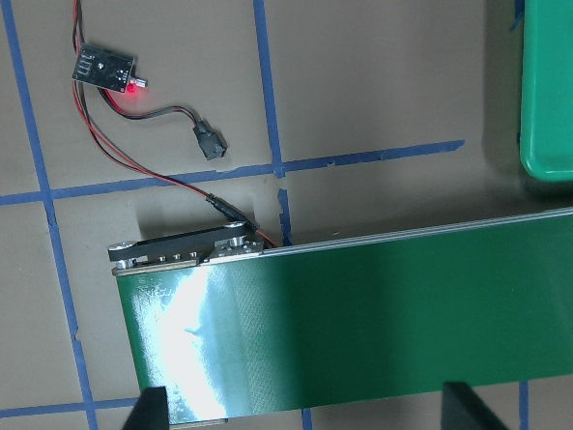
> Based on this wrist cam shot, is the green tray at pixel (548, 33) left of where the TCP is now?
no
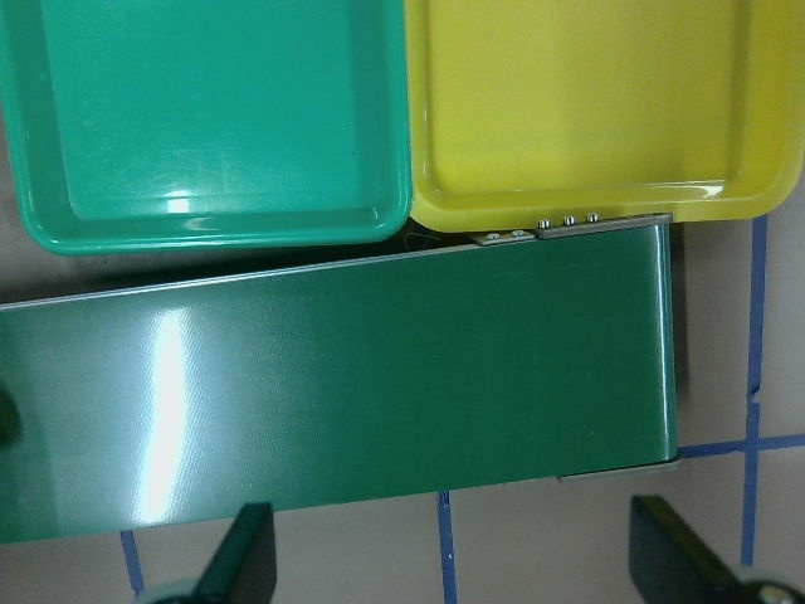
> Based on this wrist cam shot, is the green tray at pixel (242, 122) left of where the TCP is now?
yes
